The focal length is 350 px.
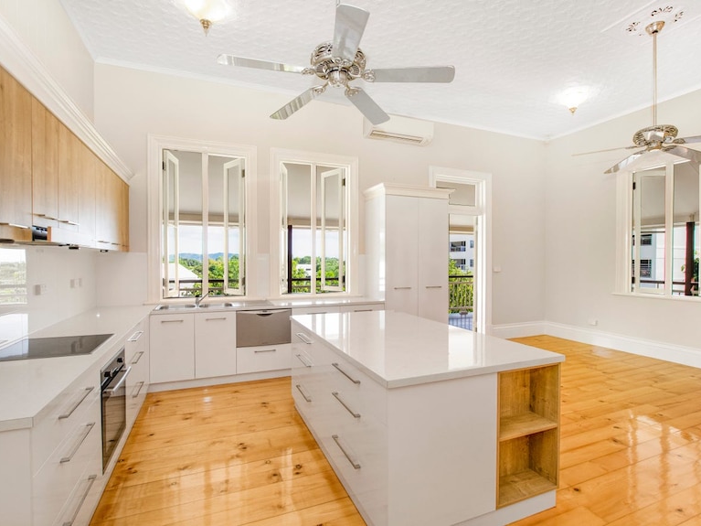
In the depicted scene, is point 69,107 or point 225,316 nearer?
point 69,107

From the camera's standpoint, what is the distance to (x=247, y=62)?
2.14 m

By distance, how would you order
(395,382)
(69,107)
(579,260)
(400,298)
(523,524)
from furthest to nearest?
(579,260), (400,298), (69,107), (523,524), (395,382)

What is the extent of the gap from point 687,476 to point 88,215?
13.6ft

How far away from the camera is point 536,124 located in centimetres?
542

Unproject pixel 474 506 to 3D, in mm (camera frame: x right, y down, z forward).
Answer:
(557, 1086, 1569)

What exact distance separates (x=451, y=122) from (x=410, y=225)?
2.02 metres

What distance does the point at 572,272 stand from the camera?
18.1ft

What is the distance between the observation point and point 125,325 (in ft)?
8.57

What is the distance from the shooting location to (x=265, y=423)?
282 centimetres

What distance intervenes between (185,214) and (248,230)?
108 centimetres

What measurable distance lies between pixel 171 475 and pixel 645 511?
2608mm

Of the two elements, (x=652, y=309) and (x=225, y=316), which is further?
(x=652, y=309)

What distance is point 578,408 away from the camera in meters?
3.02

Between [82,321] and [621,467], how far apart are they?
12.6ft

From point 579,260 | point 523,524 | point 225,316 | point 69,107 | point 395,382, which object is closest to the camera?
point 395,382

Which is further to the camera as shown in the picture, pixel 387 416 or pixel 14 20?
pixel 14 20

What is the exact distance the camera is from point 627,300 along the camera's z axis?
190 inches

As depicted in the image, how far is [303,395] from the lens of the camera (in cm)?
264

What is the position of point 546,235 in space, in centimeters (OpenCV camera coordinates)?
(335, -47, 595)

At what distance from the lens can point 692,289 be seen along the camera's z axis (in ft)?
13.8

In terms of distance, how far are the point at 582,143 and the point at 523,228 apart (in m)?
1.52

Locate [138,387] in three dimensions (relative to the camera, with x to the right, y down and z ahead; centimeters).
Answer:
(-166, 98, 282)
